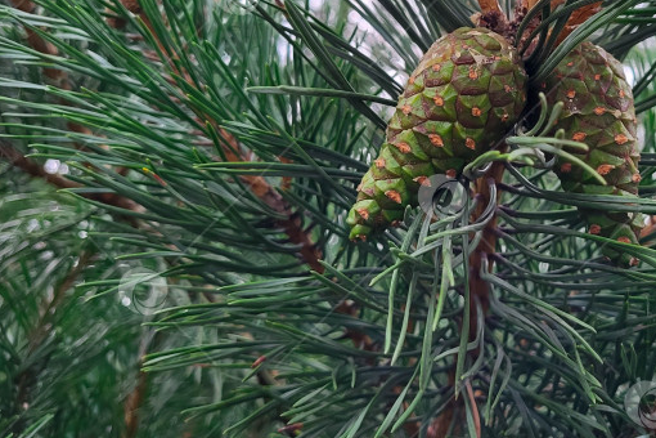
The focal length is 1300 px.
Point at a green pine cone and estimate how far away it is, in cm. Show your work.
Position in the image: (602, 137)
Opposite edges: (584, 41), (620, 260)
Size in pixels = sqrt((620 - 584)^2 + (260 - 41)^2) = 222 px
Physical size: about 4.7 cm
Depth = focal length * physical size / size in pixels = 1300 * 4.7 / 222 = 27.5 cm
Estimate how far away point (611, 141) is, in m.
0.275
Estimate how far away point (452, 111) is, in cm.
27.1
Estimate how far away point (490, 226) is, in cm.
30.0
